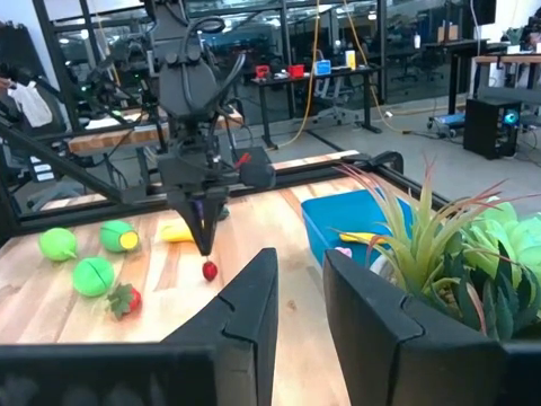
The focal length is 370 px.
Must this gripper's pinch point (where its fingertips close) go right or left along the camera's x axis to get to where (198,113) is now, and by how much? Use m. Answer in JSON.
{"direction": "left", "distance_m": 0.086}

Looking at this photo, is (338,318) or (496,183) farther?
(496,183)

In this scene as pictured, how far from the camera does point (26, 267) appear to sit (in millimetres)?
564

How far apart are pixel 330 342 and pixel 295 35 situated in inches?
170.51

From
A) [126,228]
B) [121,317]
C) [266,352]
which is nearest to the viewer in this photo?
[266,352]

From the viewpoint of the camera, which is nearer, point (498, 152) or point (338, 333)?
point (338, 333)

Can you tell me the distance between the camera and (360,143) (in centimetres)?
383.3

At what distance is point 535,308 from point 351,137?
13.411 ft

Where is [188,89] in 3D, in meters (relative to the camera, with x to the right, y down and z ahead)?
(-0.084, -0.116, 0.377)

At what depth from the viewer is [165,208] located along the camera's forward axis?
28.34 inches

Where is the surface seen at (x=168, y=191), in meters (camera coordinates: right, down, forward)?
(-0.120, -0.014, 0.436)

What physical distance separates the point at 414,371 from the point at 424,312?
0.016 m

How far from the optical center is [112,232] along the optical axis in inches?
22.37

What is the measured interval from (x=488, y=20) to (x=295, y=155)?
6.985 ft

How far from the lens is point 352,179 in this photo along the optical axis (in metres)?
0.752

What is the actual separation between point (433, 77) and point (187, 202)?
206.16 inches

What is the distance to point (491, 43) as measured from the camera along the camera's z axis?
3285 mm

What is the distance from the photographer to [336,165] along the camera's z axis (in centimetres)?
80.9

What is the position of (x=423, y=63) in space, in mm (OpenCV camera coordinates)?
(2009, -1832, 4768)

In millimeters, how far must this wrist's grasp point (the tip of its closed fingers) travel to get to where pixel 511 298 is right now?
107

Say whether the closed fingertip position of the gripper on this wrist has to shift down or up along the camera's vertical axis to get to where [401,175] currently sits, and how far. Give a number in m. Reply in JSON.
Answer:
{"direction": "up", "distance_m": 0.072}

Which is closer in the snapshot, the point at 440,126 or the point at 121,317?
the point at 121,317

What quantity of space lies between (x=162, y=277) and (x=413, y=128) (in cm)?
420.8

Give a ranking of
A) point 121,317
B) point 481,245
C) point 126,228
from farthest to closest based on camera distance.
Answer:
point 126,228 > point 121,317 > point 481,245

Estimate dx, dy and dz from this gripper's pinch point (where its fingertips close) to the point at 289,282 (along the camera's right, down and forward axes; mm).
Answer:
(11, 80, 346)

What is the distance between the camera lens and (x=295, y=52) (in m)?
4.188

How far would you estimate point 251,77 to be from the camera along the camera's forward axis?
12.023ft
